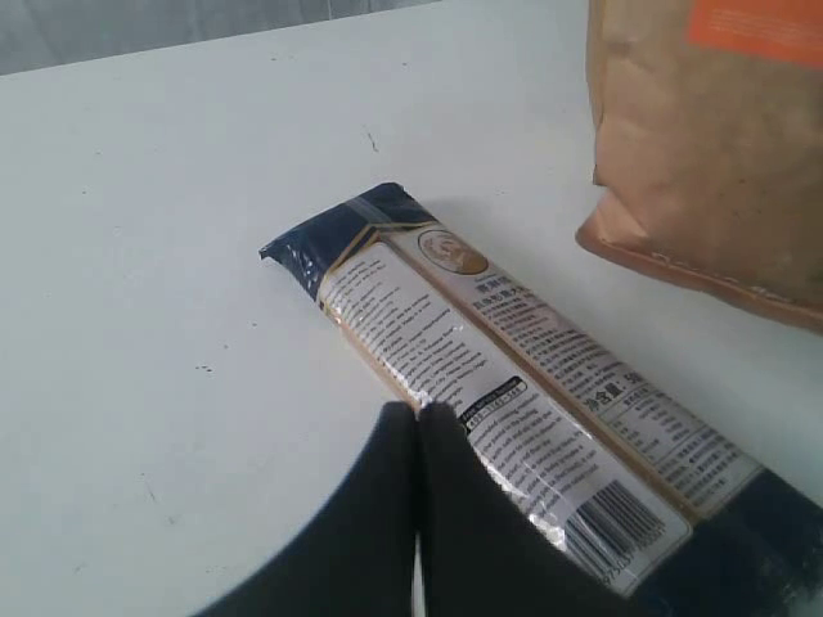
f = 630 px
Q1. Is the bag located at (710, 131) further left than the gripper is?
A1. no

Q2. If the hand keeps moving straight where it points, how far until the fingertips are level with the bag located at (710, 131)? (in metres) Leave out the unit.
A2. 0.154

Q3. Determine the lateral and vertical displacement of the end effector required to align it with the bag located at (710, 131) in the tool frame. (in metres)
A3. right: 0.116, up: 0.038

